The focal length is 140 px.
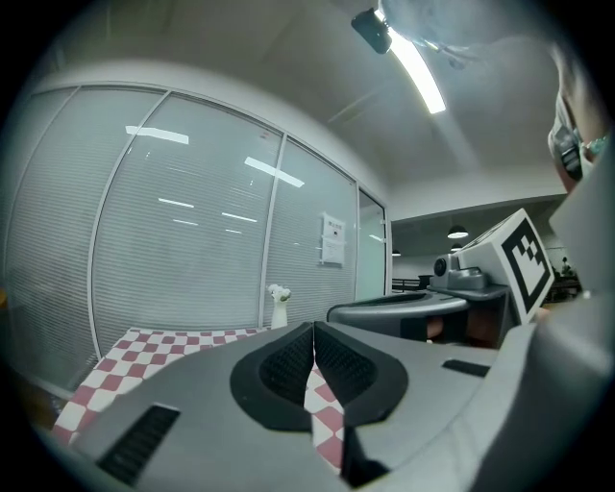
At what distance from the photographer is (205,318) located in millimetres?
692

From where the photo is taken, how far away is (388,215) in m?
2.405

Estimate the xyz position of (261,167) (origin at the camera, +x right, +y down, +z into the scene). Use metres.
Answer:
(-0.367, -0.615, 1.010)

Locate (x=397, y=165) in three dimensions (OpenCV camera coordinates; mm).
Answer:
(1752, -1623, 2405)

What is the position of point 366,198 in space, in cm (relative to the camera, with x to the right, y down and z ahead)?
(86.6, -73.7, 204.8)

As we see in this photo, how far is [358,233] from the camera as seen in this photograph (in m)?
1.681

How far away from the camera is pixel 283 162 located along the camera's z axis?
1.139 metres

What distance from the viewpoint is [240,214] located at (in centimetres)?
89.4

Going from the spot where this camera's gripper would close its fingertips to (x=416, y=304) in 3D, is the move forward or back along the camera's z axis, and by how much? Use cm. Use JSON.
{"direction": "back", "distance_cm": 2.3}

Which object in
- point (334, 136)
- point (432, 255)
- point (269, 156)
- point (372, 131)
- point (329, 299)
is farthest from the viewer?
point (432, 255)

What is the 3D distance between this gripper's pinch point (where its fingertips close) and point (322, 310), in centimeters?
126.3

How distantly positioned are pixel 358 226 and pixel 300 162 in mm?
981

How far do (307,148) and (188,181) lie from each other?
1.122m

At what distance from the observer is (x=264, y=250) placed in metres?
0.967

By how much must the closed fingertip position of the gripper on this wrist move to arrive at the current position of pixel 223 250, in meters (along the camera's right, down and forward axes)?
(-0.533, -0.033, 0.700)

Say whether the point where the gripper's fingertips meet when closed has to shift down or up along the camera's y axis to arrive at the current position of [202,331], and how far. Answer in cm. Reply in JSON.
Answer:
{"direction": "down", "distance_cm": 42.9}

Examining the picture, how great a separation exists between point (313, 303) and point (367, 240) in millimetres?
1202

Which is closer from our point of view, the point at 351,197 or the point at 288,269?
the point at 288,269

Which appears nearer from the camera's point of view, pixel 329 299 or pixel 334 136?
pixel 329 299

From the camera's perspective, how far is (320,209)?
53.09 inches

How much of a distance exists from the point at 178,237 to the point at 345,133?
2425 mm

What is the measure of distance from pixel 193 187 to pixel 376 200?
2.336m

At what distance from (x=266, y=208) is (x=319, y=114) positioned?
5.295 ft

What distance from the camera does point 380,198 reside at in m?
2.228

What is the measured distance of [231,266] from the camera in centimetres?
83.0

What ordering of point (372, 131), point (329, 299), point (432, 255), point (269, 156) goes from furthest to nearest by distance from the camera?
point (432, 255), point (372, 131), point (329, 299), point (269, 156)
